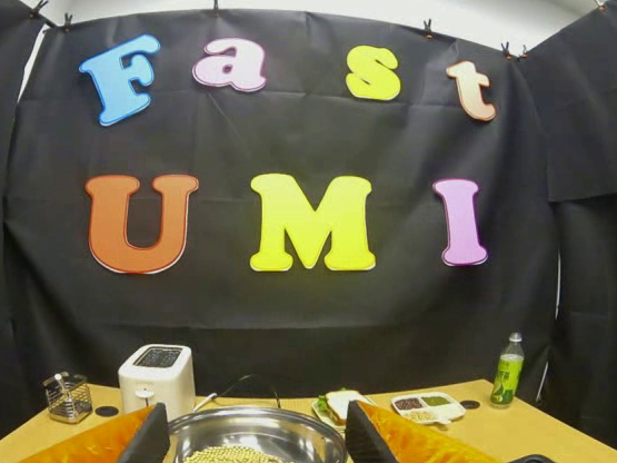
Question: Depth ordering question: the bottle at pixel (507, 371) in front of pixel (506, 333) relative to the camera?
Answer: yes

